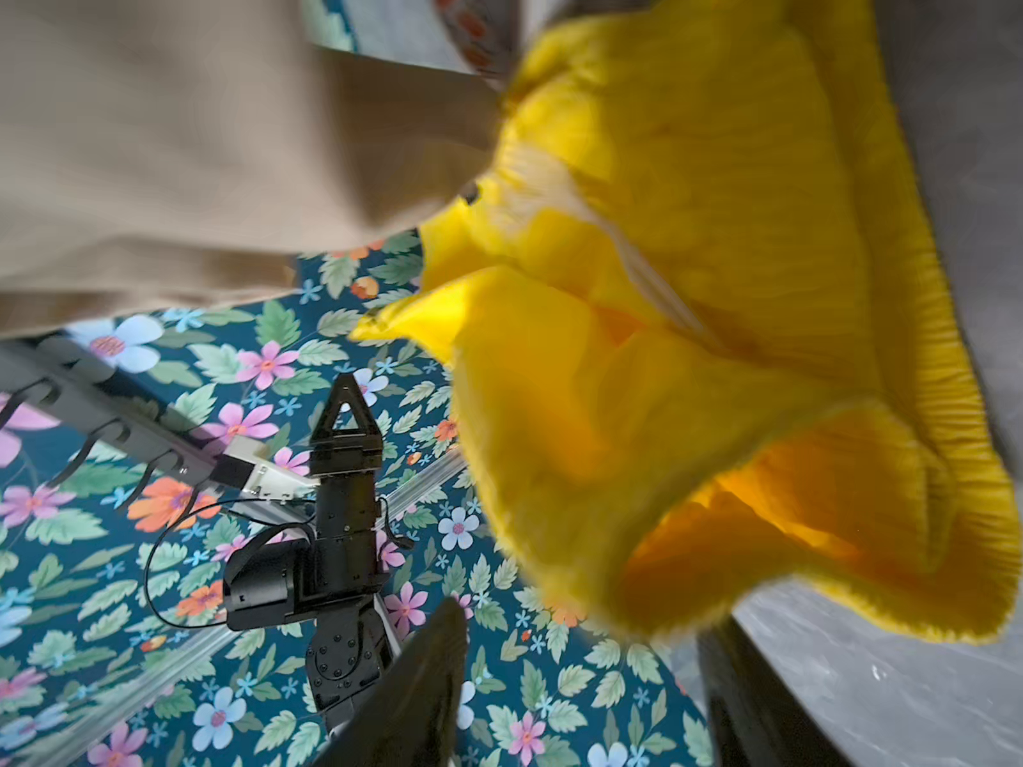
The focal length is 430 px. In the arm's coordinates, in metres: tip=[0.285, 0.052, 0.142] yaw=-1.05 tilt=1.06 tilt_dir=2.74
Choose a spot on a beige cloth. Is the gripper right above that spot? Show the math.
Beige cloth: at (157, 145)
Going straight down, the gripper lands at: (570, 615)
Gap right in the picture ~ -0.066 m
Gap up in the picture ~ 0.075 m
Picture right, in the arm's axes = (cos(yaw), sin(yaw)) = (cos(-1.05), sin(-1.05)) = (0.498, -0.867)
Picture up, in the arm's axes = (-sin(yaw), cos(yaw)) = (0.867, 0.498)
Move = gap right * picture right + gap up * picture up = -0.066 * (0.498, -0.867) + 0.075 * (0.867, 0.498) = (0.032, 0.095) m
Goal = tip + move = (0.285, 0.052) + (0.032, 0.095) = (0.317, 0.147) m
Distance to move = sqrt(0.032**2 + 0.095**2) = 0.100 m
Lined up (within 0.02 m)? 0.100 >= 0.02, so no
